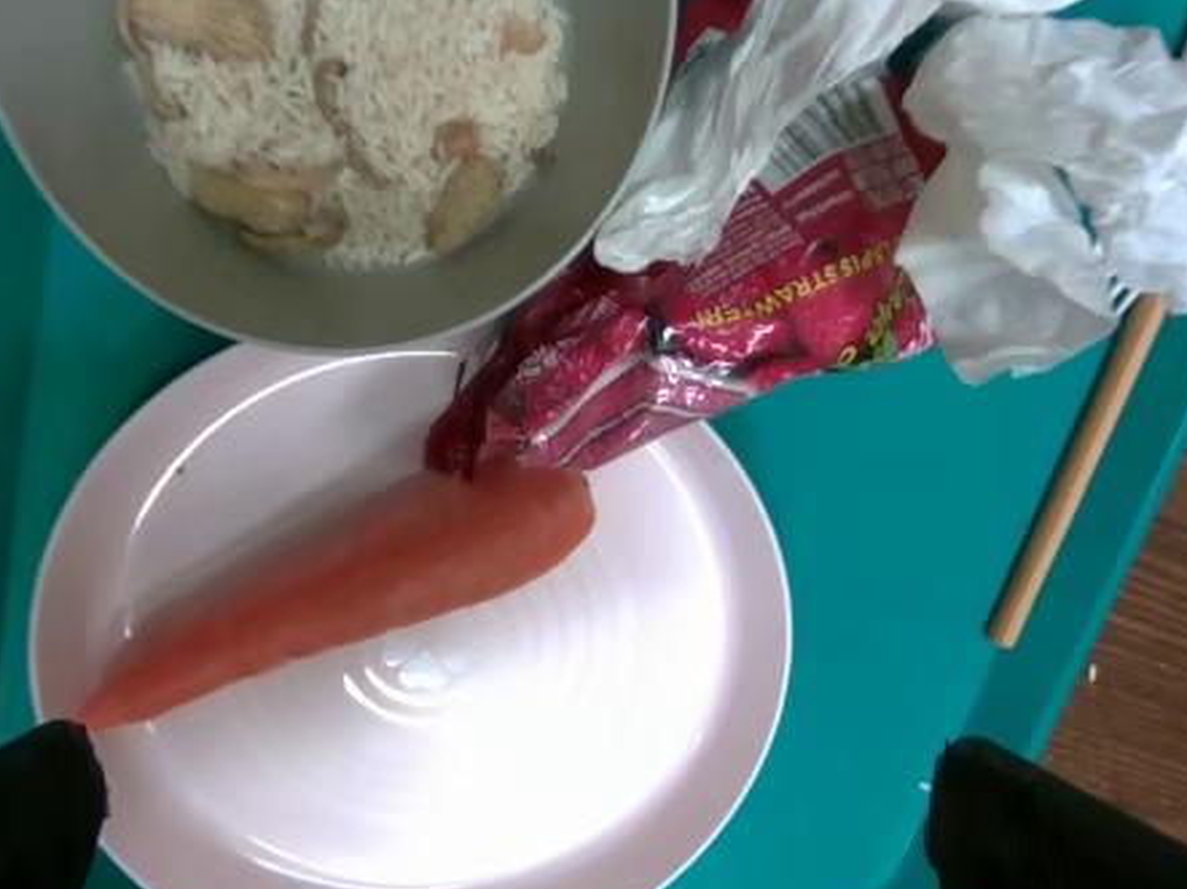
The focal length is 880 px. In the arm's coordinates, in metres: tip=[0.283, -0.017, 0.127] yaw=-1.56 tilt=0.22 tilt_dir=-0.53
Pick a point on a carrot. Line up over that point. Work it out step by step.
Carrot: at (452, 541)
Going straight down, the gripper lands at: (461, 493)
Gap right in the picture ≈ -0.003 m
Gap up in the picture ≈ -0.010 m
Picture right, in the arm's axes = (cos(yaw), sin(yaw)) = (cos(-1.56), sin(-1.56)) = (0.011, -1.000)
Picture up, in the arm's axes = (-sin(yaw), cos(yaw)) = (1.000, 0.011)
Move = gap right · picture right + gap up · picture up = -0.003 · (0.011, -1.000) + (-0.010) · (1.000, 0.011) = (-0.010, 0.003) m
Target = tip + move = (0.283, -0.017) + (-0.010, 0.003) = (0.273, -0.014) m
Distance to move = √((-0.010)² + 0.003²) = 0.010 m
Lined up before the move (within 0.02 m)? 0.010 < 0.02, so yes
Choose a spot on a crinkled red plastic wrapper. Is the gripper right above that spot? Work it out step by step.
Crinkled red plastic wrapper: at (632, 353)
Going straight down, the gripper lands at: (461, 493)
Gap right in the picture ≈ 0.031 m
Gap up in the picture ≈ 0.034 m
Picture right, in the arm's axes = (cos(yaw), sin(yaw)) = (cos(-1.56), sin(-1.56)) = (0.011, -1.000)
Picture up, in the arm's axes = (-sin(yaw), cos(yaw)) = (1.000, 0.011)
Move = gap right · picture right + gap up · picture up = 0.031 · (0.011, -1.000) + 0.034 · (1.000, 0.011) = (0.034, -0.031) m
Target = tip + move = (0.283, -0.017) + (0.034, -0.031) = (0.317, -0.048) m
Distance to move = √(0.034² + (-0.031)²) = 0.046 m
Lined up (within 0.02 m)? 0.046 ≥ 0.02, so no
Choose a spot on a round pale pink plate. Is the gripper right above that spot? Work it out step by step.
Round pale pink plate: at (457, 782)
Going straight down, the gripper lands at: (461, 493)
Gap right in the picture ≈ -0.001 m
Gap up in the picture ≈ -0.095 m
Picture right, in the arm's axes = (cos(yaw), sin(yaw)) = (cos(-1.56), sin(-1.56)) = (0.011, -1.000)
Picture up, in the arm's axes = (-sin(yaw), cos(yaw)) = (1.000, 0.011)
Move = gap right · picture right + gap up · picture up = -0.001 · (0.011, -1.000) + (-0.095) · (1.000, 0.011) = (-0.095, 0.000) m
Target = tip + move = (0.283, -0.017) + (-0.095, 0.000) = (0.188, -0.017) m
Distance to move = √((-0.095)² + 0.000²) = 0.095 m
Lined up (within 0.02 m)? 0.095 ≥ 0.02, so no
